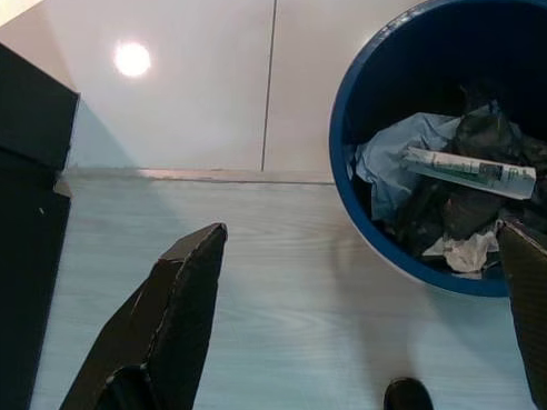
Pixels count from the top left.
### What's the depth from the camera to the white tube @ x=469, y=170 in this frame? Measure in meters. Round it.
0.48 m

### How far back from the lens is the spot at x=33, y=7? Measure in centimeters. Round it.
88 cm

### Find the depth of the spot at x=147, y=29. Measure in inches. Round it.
32 in

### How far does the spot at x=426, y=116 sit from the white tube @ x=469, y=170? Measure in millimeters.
88 mm

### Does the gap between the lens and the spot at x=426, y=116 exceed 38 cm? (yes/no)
yes

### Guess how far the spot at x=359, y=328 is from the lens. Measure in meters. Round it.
0.67 m

